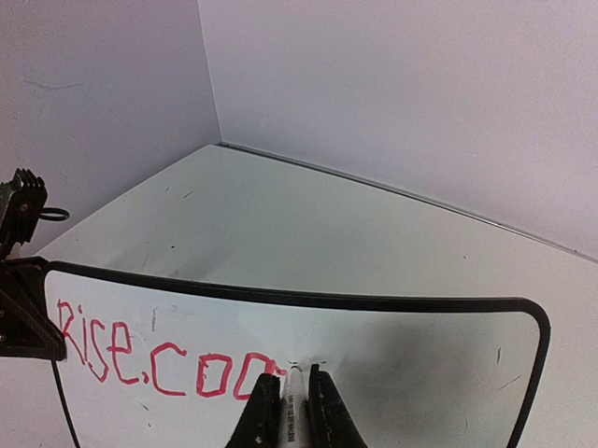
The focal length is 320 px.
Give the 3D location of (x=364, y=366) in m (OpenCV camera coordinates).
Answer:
(0.031, 0.061, 0.127)

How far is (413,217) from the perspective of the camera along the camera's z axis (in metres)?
0.478

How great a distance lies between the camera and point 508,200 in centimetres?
44.5

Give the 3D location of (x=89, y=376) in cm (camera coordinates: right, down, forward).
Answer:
(-13.2, 9.9, 16.5)

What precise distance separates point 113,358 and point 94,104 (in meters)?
0.556

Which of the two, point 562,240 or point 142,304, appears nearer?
point 142,304

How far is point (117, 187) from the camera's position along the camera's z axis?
2.045 feet

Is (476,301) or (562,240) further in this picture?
(562,240)

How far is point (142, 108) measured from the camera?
0.608m

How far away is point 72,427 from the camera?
17.5 centimetres

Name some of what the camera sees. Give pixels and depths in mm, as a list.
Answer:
- white marker [298, 406]: 78 mm
- whiteboard [420, 374]: 122 mm

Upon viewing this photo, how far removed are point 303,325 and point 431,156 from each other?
461mm

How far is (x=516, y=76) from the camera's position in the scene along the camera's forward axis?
34.3 cm

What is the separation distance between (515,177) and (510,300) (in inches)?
16.26

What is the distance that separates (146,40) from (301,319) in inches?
26.48

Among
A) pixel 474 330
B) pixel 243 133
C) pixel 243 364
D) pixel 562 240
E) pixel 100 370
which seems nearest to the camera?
pixel 474 330

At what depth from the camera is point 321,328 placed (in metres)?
0.130

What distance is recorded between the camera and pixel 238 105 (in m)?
0.708
